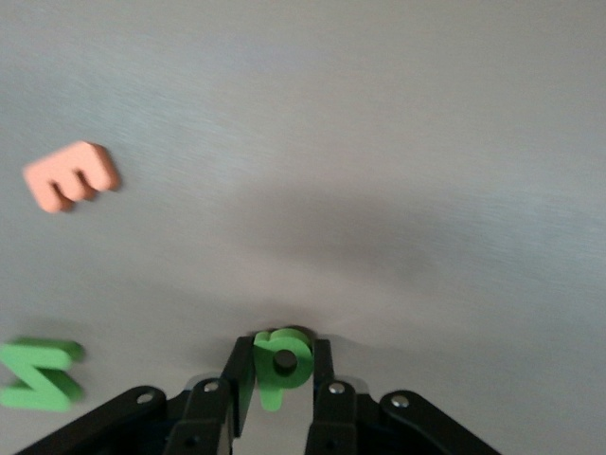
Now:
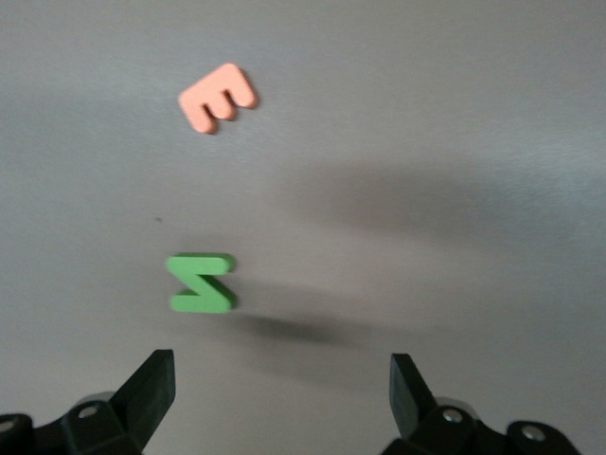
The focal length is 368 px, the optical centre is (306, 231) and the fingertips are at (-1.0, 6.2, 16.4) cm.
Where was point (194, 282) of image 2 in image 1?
[29, 374]
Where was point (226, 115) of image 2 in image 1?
[79, 196]
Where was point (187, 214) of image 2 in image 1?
[30, 296]
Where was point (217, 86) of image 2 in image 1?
[69, 165]
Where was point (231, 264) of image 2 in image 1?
[75, 355]
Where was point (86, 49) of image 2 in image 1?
out of view
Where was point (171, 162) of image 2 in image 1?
[15, 239]
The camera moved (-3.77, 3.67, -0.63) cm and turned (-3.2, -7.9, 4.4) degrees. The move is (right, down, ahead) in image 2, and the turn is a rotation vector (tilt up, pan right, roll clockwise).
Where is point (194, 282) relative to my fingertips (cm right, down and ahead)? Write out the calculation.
Match in image 1: (29, 374)
Lens distortion: small
Corrected for the turn = (29, 374) rotated by (3.2, 7.9, -4.4) degrees = (115, 357)
Disparity in x = 115 - 194 = -79 px
Pixels from centre = 115 - 306 = -191 px
Depth = (focal length × move right - pixels from centre × move ahead) / disparity = (368 × (-3.77) - (-191) × (-0.63)) / (-79) = (-1387.36 - 120.33) / (-79) = -1507.69 / (-79) = 19.1 cm
Right of the camera = (x - centre x) × depth / focal length = (194 - 306) × 19.1 / 368 = -5.8 cm
Down from the camera = (y - centre y) × depth / focal length = (282 - 231) × 19.1 / 368 = 2.6 cm
From the fingertips = (right, down, depth) - fingertips = (-5.8, 2.6, 19.1) - (-1.0, 6.2, 16.4) = (-4.8, -3.6, 2.7) cm
If I closed now, would that point be between the fingertips? no
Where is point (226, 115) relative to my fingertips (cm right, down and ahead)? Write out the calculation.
Match in image 1: (79, 196)
Lens distortion: small
Corrected for the turn = (79, 196) rotated by (3.2, 7.9, -4.4) degrees = (140, 193)
Disparity in x = 140 - 226 = -86 px
Pixels from centre = 140 - 306 = -166 px
Depth = (focal length × move right - pixels from centre × move ahead) / disparity = (368 × (-3.77) - (-166) × (-0.63)) / (-86) = (-1387.36 - 104.58) / (-86) = -1491.94 / (-86) = 17.3 cm
Right of the camera = (x - centre x) × depth / focal length = (226 - 306) × 17.3 / 368 = -3.8 cm
Down from the camera = (y - centre y) × depth / focal length = (115 - 231) × 17.3 / 368 = -5.5 cm
From the fingertips = (right, down, depth) - fingertips = (-3.8, -5.5, 17.3) - (-1.0, 6.2, 16.4) = (-2.8, -11.7, 0.9) cm
If I closed now, would that point be between the fingertips? no
